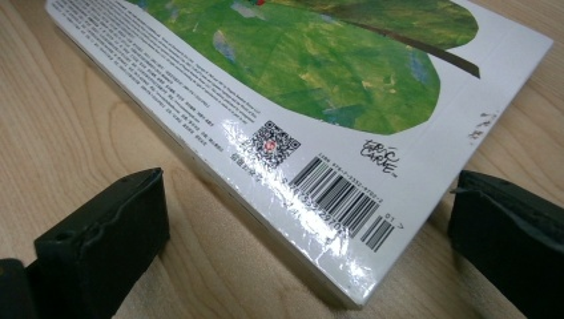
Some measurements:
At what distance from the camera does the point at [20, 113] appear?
~120 mm
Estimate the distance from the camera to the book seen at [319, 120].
~98 mm
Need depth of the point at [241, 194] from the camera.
~88 mm
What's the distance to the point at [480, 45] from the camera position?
~113 mm
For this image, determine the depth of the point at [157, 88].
~108 mm
